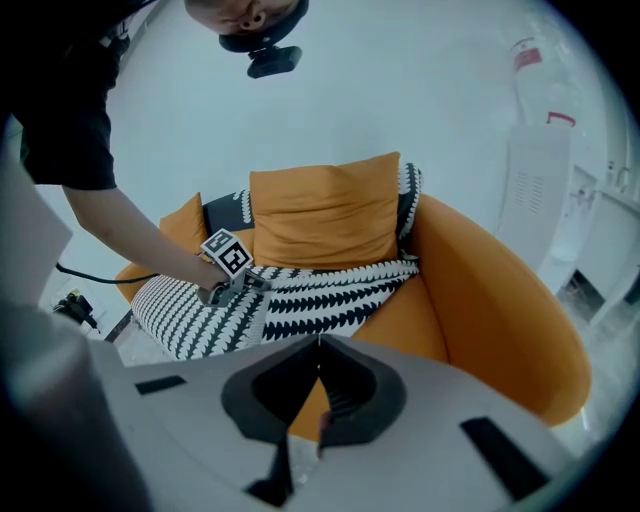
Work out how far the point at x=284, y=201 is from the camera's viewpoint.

Approximately 44.8 cm.

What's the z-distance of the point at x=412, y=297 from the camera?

Approximately 31.7 cm.

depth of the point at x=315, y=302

Approximately 34.1 cm.

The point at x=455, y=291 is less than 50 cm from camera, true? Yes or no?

Yes.

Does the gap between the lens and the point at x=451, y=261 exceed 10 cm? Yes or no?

Yes.

